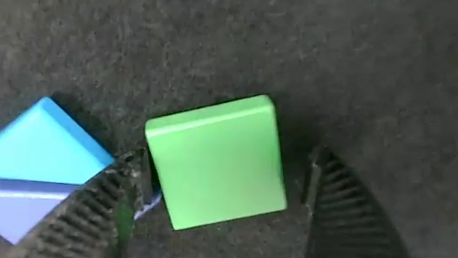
> How much jaw opening does the green square at (218, 161) require (cm)? Format: JSON
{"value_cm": 3.5}
> What depth does the camera see the light blue triangle at (34, 141) at (cm)? Format: JSON
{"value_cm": 10.9}
> depth of the dark blue triangle at (3, 200)
Report lengths in cm. Format: JSON
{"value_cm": 11.4}
> What's the range from the camera to the green square at (218, 161) (cm)? Format: JSON
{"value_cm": 11.1}
